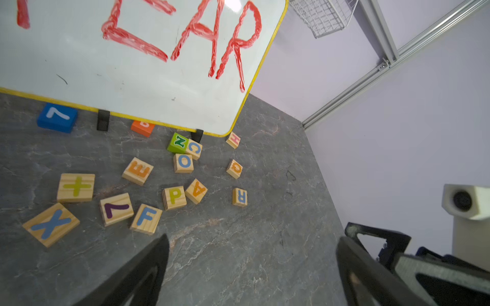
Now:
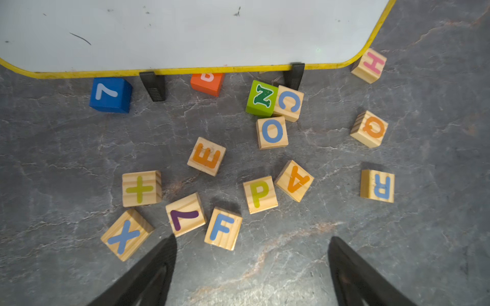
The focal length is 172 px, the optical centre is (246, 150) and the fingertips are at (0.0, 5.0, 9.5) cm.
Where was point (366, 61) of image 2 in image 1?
[231, 137]
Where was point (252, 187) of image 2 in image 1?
[170, 191]
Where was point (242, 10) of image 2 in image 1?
[176, 99]
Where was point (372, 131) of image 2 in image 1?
[236, 169]
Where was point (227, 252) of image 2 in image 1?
[146, 239]
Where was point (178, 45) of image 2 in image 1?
[133, 103]
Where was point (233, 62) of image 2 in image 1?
[163, 120]
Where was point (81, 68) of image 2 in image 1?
[42, 94]
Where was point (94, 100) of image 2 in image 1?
[44, 117]
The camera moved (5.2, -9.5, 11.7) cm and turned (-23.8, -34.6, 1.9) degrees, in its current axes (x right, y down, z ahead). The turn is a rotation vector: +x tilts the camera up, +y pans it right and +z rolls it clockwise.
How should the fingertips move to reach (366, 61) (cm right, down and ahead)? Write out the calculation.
Same point in image 1: (231, 137)
Lens distortion: small
With the camera's turn undone = (231, 137) rotated by (23.8, 34.6, -1.9) degrees = (350, 45)
Disparity in x = 350 - 366 = -16 px
Pixels from centre = 350 - 246 = 104 px
Depth = (focal length * move right - pixels from centre * move ahead) / disparity = (172 * 5.2 - 104 * 11.7) / (-16) = (894.4 - 1216.8) / (-16) = -322.4 / (-16) = 20.1 cm
Right of the camera ≈ 14.0 cm
Down from the camera ≈ -9.8 cm
Offset = (right, down, depth) - fingertips = (14.0, -9.8, 20.1) - (0.0, 5.0, 9.5) = (14.0, -14.8, 10.6) cm
Between the fingers? no
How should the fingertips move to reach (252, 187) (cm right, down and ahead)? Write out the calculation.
Same point in image 1: (170, 191)
Lens distortion: small
With the camera's turn undone = (170, 191) rotated by (23.8, 34.6, -1.9) degrees = (280, 117)
Disparity in y = 117 - 187 = -70 px
Pixels from centre = 117 - 150 = -33 px
Depth = (focal length * move down - pixels from centre * move ahead) / disparity = (172 * (-9.5) - (-33) * 11.7) / (-70) = (-1634 - (-386.1)) / (-70) = -1247.9 / (-70) = 17.8 cm
Right of the camera ≈ 0.6 cm
Down from the camera ≈ 3.6 cm
Offset = (right, down, depth) - fingertips = (0.6, 3.6, 17.8) - (0.0, 5.0, 9.5) = (0.6, -1.4, 8.3) cm
Between the fingers? no
